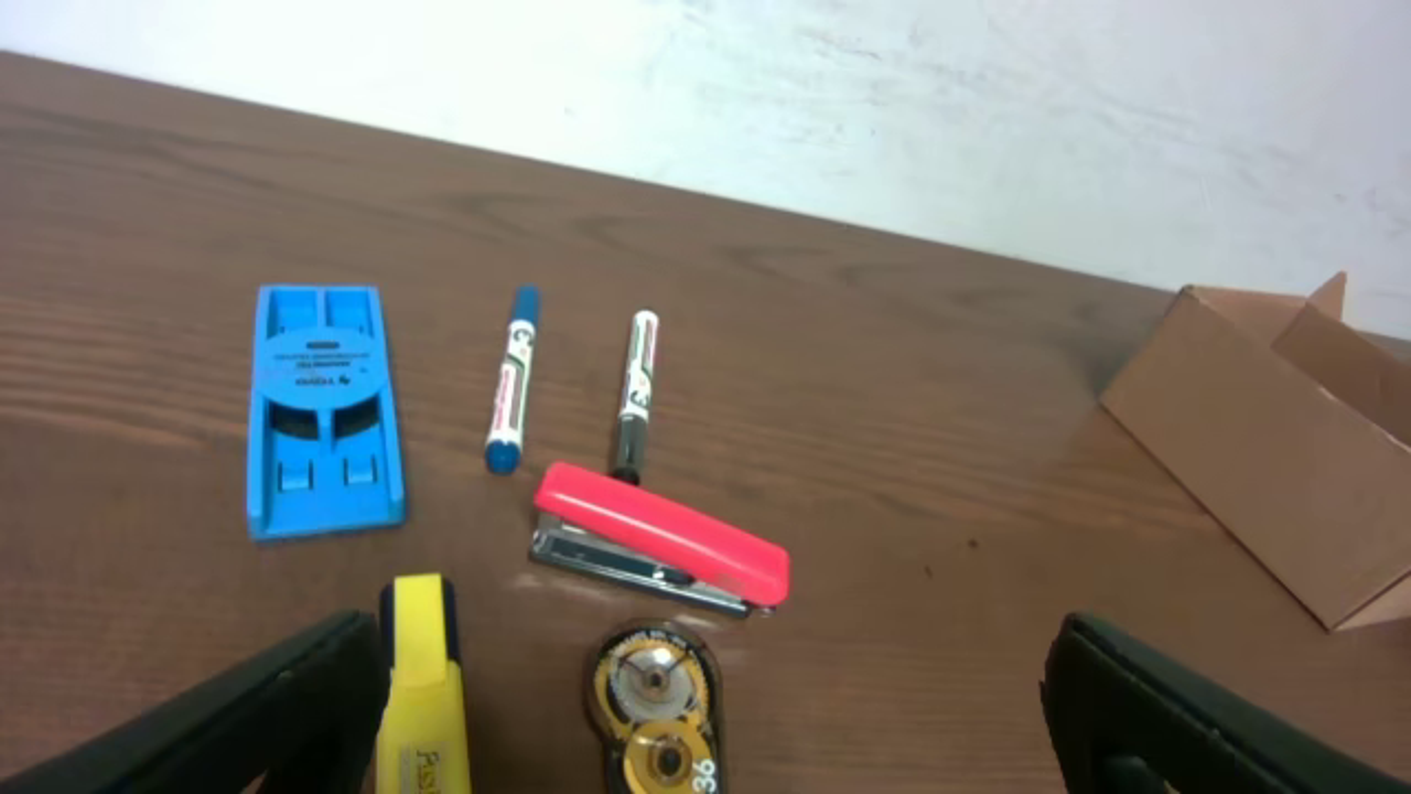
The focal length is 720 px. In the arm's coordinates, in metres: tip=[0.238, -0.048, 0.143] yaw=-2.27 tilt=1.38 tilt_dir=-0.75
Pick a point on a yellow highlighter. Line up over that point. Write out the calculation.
Yellow highlighter: pixel (424, 750)
Going straight down, the gripper lands: below the picture
Gap right in the picture ~ -0.046 m
Gap up in the picture ~ 0.047 m
Picture right, in the arm's axes = (cos(yaw), sin(yaw)) = (cos(-2.27), sin(-2.27)) = (-0.644, -0.765)
Picture up, in the arm's axes = (-sin(yaw), cos(yaw)) = (0.765, -0.644)
Move = gap right * picture right + gap up * picture up = -0.046 * (-0.644, -0.765) + 0.047 * (0.765, -0.644) = (0.066, 0.005) m
Target = tip + move = (0.238, -0.048) + (0.066, 0.005) = (0.304, -0.043) m
Length of the move = sqrt(0.066**2 + 0.005**2) = 0.066 m
Lined up before the move (within 0.02 m)? 0.066 >= 0.02, so no
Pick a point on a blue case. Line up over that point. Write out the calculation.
Blue case: pixel (325, 448)
Going straight down, the gripper lands: below the picture
Gap right in the picture ~ -0.118 m
Gap up in the picture ~ 0.156 m
Picture right, in the arm's axes = (cos(yaw), sin(yaw)) = (cos(-2.27), sin(-2.27)) = (-0.644, -0.765)
Picture up, in the arm's axes = (-sin(yaw), cos(yaw)) = (0.765, -0.644)
Move = gap right * picture right + gap up * picture up = -0.118 * (-0.644, -0.765) + 0.156 * (0.765, -0.644) = (0.195, -0.010) m
Target = tip + move = (0.238, -0.048) + (0.195, -0.010) = (0.433, -0.058) m
Length of the move = sqrt(0.195**2 + (-0.010)**2) = 0.195 m
Lined up before the move (within 0.02 m)? 0.195 >= 0.02, so no
